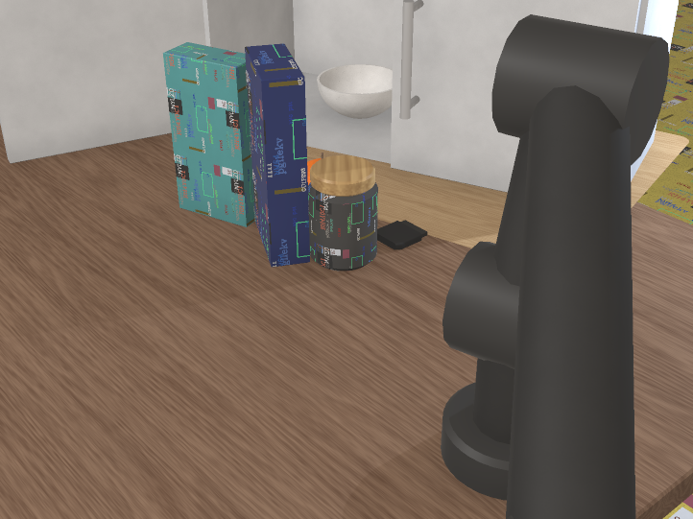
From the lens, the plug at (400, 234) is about 94 cm away.
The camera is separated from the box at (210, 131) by 93 cm.
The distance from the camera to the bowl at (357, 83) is 123 cm.
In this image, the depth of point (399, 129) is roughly 105 cm.
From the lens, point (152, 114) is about 115 cm away.
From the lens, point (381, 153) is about 110 cm away.
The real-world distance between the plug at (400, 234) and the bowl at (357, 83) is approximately 36 cm.
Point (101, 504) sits 64 cm from the camera.
